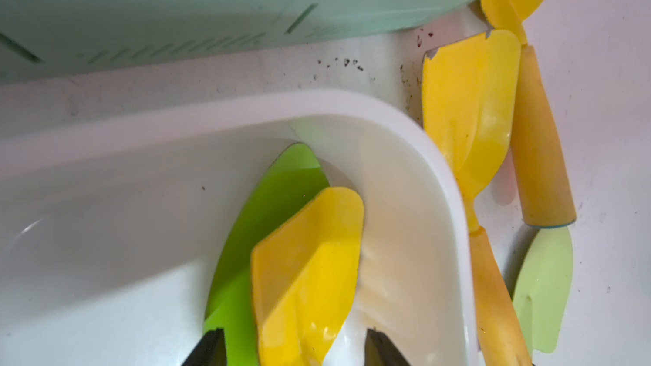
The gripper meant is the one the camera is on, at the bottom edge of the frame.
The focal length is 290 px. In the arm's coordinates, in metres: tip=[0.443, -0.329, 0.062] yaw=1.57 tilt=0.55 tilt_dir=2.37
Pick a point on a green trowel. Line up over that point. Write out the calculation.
Green trowel: pixel (292, 181)
Where the gripper would land: (276, 324)
Error right in the image ≈ 0.011 m
Error up in the image ≈ 0.049 m
Image right, in the arm's axes = (cos(yaw), sin(yaw)) = (cos(1.57), sin(1.57)) = (0.001, 1.000)
Image up, in the arm's axes = (-sin(yaw), cos(yaw)) = (-1.000, 0.001)
Move = error right × image right + error up × image up = 0.011 × (0.001, 1.000) + 0.049 × (-1.000, 0.001) = (-0.049, 0.011) m
Target = tip + move = (0.443, -0.329) + (-0.049, 0.011) = (0.394, -0.318) m
Distance to move = √((-0.049)² + 0.011²) = 0.050 m
Lined up to begin with (within 0.02 m)? 0.050 ≥ 0.02, so no
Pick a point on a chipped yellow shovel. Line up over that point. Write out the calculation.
Chipped yellow shovel: pixel (304, 261)
Where the gripper would land: (276, 324)
Error right in the image ≈ 0.012 m
Error up in the image ≈ 0.021 m
Image right, in the arm's axes = (cos(yaw), sin(yaw)) = (cos(1.57), sin(1.57)) = (0.001, 1.000)
Image up, in the arm's axes = (-sin(yaw), cos(yaw)) = (-1.000, 0.001)
Move = error right × image right + error up × image up = 0.012 × (0.001, 1.000) + 0.021 × (-1.000, 0.001) = (-0.021, 0.012) m
Target = tip + move = (0.443, -0.329) + (-0.021, 0.012) = (0.422, -0.317) m
Distance to move = √((-0.021)² + 0.012²) = 0.024 m
Lined up to begin with (within 0.02 m)? 0.024 ≥ 0.02, so no
